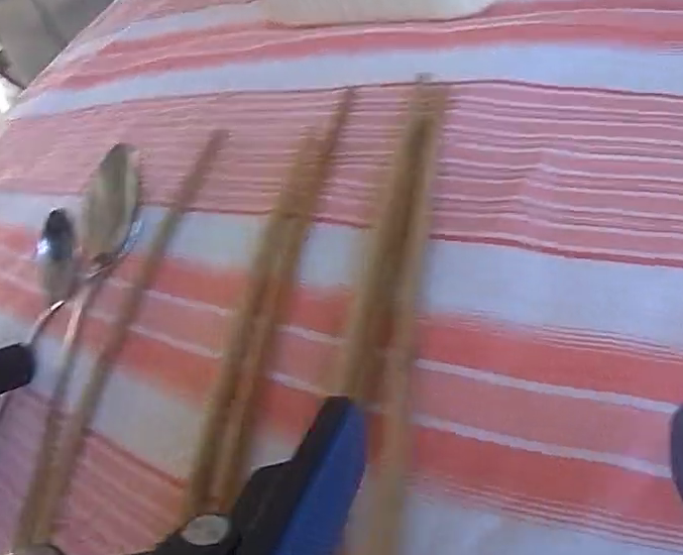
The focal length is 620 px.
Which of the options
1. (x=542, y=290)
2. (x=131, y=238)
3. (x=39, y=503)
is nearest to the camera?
(x=542, y=290)

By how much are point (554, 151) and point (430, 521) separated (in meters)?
0.135

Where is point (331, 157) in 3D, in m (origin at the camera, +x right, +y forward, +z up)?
(-0.005, 0.256, 0.049)

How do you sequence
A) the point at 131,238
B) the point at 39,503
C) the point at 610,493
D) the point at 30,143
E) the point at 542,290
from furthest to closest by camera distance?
the point at 30,143, the point at 131,238, the point at 39,503, the point at 542,290, the point at 610,493

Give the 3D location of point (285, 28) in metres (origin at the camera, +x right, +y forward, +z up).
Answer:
(-0.041, 0.365, 0.151)

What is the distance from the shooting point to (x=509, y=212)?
199 mm

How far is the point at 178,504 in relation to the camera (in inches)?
7.28

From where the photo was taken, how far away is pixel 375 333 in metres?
0.192

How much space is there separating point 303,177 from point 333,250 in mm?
48

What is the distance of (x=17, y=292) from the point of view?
1.021 feet

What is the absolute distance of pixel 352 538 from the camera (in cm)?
15.6

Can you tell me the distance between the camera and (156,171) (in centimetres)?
31.7

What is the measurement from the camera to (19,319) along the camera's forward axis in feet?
0.966

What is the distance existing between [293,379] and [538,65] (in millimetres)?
162

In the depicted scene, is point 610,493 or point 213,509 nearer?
point 610,493

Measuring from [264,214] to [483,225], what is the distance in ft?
0.309

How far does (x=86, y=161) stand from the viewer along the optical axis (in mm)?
367

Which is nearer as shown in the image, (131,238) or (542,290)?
(542,290)

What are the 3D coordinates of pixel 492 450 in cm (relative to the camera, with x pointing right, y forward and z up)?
(3.8, 15.4, -4.5)

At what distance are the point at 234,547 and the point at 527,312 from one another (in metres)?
0.122

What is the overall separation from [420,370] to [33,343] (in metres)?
0.200

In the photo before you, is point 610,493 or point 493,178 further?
point 493,178

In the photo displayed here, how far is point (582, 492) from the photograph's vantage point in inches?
5.38
